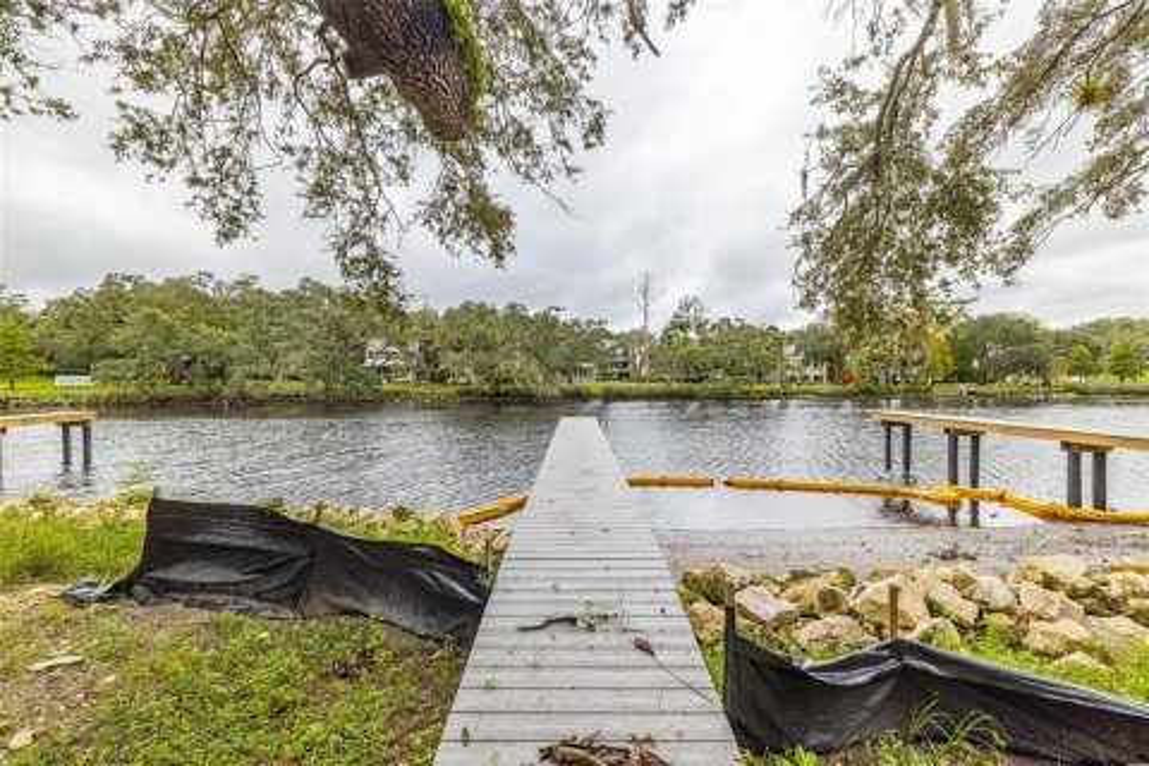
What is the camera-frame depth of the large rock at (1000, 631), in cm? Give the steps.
Opposite edges: (981, 620), (1024, 633)
Actual span across the view ≈ 35.1 cm
Span in the image = √((1024 - 981)² + (633 - 620)²) = 45 px
Focal length ≈ 530 px
Distance from the camera = focal length · actual span / span in the image = 530 · 35.1 / 45 = 413.4 cm
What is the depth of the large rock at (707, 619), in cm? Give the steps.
Opposite edges: (705, 600), (705, 645)
Actual span across the view ≈ 35.5 cm
Span in the image = 645 - 600 = 45 px
Distance from the camera = focal length · actual span / span in the image = 530 · 35.5 / 45 = 418.1 cm
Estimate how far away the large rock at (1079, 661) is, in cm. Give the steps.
Opposite edges: (1056, 660), (1110, 668)
Actual span across the view ≈ 35.3 cm
Span in the image = √((1110 - 1056)² + (668 - 660)²) = 55 px
Distance from the camera = focal length · actual span / span in the image = 530 · 35.3 / 55 = 340.2 cm
